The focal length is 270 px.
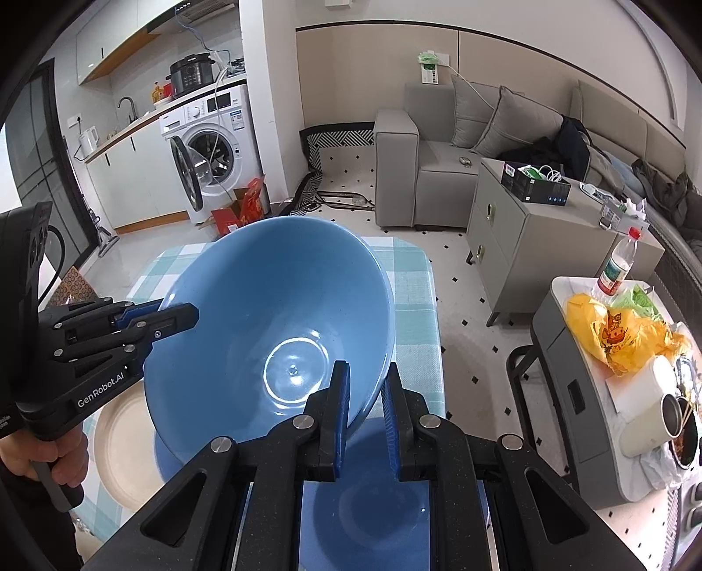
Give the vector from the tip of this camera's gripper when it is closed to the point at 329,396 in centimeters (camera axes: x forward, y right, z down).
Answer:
(-3.9, -1.3, -0.4)

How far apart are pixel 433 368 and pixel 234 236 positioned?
0.283m

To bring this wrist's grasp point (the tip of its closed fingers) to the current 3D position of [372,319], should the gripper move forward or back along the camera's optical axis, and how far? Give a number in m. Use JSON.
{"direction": "forward", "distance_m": 0.026}

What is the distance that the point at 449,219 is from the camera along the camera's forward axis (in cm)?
124.2

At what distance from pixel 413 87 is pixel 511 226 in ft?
4.200

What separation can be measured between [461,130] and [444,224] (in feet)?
2.090

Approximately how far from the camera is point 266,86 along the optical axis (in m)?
0.951

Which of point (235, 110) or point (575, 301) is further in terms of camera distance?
point (235, 110)

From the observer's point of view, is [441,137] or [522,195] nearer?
[522,195]

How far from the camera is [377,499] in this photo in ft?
0.718

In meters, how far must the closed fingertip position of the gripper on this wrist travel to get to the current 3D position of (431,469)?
0.069

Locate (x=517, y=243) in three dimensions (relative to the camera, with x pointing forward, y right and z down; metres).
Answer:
(0.621, 0.411, -0.160)

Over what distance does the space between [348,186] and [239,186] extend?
735mm

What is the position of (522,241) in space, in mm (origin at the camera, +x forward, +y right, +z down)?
(600, 414, -160)

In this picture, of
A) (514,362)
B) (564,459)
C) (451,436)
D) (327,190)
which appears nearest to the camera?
(451,436)

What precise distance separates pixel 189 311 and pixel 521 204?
0.724 meters

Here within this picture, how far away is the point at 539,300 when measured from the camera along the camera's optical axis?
735 millimetres

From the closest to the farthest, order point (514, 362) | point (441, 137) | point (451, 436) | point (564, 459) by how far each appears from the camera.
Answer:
1. point (451, 436)
2. point (564, 459)
3. point (514, 362)
4. point (441, 137)

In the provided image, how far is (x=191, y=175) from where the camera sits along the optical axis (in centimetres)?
96.8

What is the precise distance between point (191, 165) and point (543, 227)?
4.565ft

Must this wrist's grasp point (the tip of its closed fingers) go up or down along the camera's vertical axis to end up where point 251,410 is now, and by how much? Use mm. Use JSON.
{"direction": "down", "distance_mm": 44}

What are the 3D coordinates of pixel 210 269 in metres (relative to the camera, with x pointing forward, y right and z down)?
(0.179, -0.115, -0.026)

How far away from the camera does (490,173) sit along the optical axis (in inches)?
29.61

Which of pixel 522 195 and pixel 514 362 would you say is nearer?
pixel 522 195

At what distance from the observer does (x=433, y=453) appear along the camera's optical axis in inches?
2.63

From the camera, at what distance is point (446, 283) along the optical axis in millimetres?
1066

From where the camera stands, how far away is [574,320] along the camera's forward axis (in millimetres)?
440
